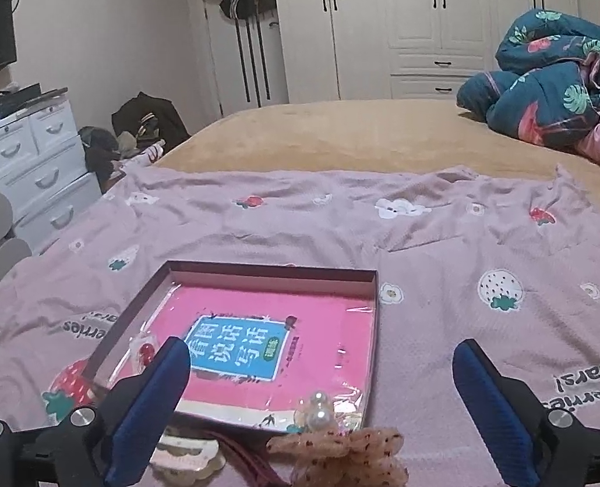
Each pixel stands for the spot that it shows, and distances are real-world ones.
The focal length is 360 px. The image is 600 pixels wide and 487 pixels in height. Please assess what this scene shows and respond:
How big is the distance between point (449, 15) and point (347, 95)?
102.3cm

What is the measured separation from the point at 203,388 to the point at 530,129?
3.763ft

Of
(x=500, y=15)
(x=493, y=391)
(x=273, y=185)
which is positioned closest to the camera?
(x=493, y=391)

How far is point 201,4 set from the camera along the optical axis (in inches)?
110.29

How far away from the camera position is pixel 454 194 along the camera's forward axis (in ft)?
2.088

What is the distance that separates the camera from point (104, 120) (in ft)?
6.702

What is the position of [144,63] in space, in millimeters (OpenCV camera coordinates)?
(-1236, -1401, 2354)

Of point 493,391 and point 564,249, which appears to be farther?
point 564,249

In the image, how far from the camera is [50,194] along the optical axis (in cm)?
131.1

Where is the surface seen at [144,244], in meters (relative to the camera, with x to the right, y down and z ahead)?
(-0.281, 0.002, 0.604)

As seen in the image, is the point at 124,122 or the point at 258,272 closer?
the point at 258,272

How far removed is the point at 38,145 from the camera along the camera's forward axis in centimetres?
121.9

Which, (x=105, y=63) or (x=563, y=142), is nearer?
(x=563, y=142)

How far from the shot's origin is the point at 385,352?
1.192 feet

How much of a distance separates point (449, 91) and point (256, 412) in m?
2.687

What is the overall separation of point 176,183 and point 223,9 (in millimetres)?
2860

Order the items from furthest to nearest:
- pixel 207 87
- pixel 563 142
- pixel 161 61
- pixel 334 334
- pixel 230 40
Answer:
pixel 207 87 > pixel 230 40 > pixel 161 61 > pixel 563 142 > pixel 334 334

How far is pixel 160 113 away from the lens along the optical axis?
2.207 metres

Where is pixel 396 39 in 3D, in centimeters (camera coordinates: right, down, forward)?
(68.3, -149.6, 224.2)

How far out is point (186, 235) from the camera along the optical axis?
611 mm

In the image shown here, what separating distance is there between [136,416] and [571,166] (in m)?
1.078

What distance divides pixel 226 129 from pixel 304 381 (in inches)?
48.32

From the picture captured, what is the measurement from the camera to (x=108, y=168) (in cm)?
162.6
